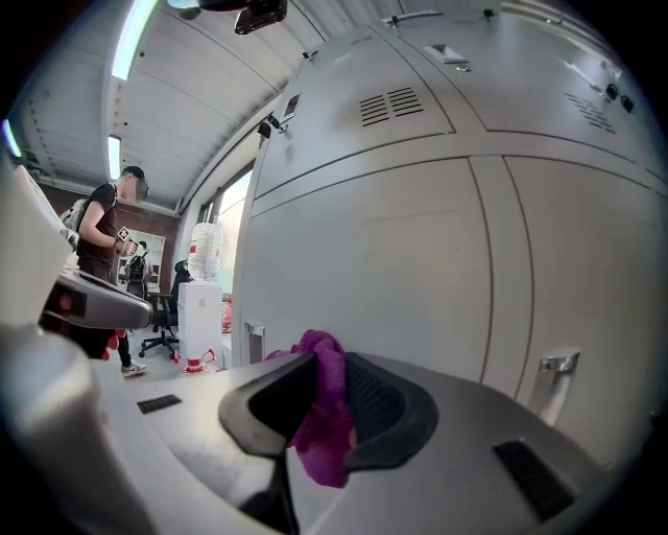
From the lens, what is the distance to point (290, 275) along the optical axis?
151 millimetres

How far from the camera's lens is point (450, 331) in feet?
0.262

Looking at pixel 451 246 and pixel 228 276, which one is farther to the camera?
pixel 228 276

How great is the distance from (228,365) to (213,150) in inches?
115.08

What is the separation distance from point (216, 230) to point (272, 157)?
1.226m

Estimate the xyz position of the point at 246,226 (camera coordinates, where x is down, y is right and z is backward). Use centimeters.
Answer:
(-6.7, -12.7, -21.0)

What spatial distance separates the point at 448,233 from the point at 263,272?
18.0 centimetres

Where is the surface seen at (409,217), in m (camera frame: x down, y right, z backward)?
(-0.038, 0.053, -0.101)

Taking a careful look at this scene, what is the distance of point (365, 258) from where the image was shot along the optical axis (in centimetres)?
11.5

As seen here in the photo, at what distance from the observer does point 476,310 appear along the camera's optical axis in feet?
0.242

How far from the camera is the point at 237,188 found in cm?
201.1

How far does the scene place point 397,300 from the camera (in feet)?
0.327

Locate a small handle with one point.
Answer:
[558, 367]

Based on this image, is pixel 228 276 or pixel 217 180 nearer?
pixel 228 276

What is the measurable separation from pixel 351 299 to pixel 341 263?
2.9 centimetres

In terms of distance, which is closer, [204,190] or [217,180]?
[217,180]

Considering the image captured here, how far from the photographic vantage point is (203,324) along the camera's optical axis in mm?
921

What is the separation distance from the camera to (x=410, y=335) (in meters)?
0.092
